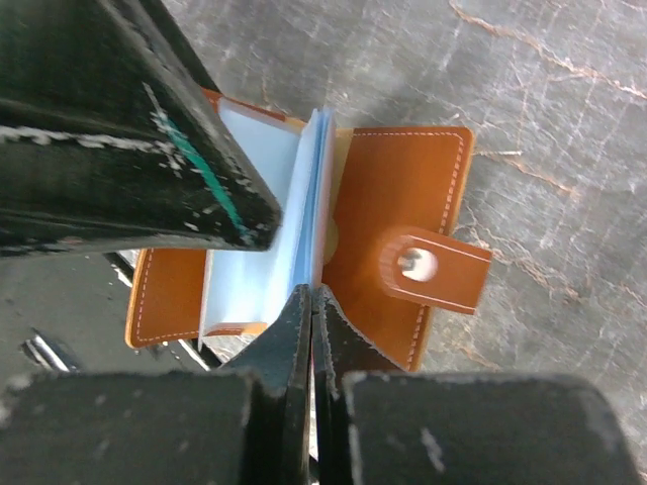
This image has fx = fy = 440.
<question>What depth would a depth sensor at the camera report for the spot at (12, 279)? Give it in metres. Leave out the unit.</question>
<answer>0.241</answer>
<question>When you look at this photo, can you tell me which of the two, the spot at (47, 224) or the spot at (644, 289), is positioned farther away from the camera that took it?</question>
<answer>spot at (644, 289)</answer>
<question>Could you estimate how far the spot at (528, 307) is from the camera? Give it in metres. Leave out the unit.</question>
<answer>0.195</answer>
<question>I'm wondering how far the spot at (47, 224) is from the spot at (608, 196). Give it in metres. Leave out the unit.</question>
<answer>0.205</answer>
<question>Quick one: depth of the spot at (233, 160)? Give it in metres. Leave out the unit.</question>
<answer>0.094</answer>
<question>what is distance of the spot at (310, 65) to the camera
Give it in metres. Leave out the unit.</question>
<answer>0.210</answer>
<question>How far is the spot at (608, 196) from me, looking through this camera? Give it in metres. Leave out the unit.</question>
<answer>0.188</answer>
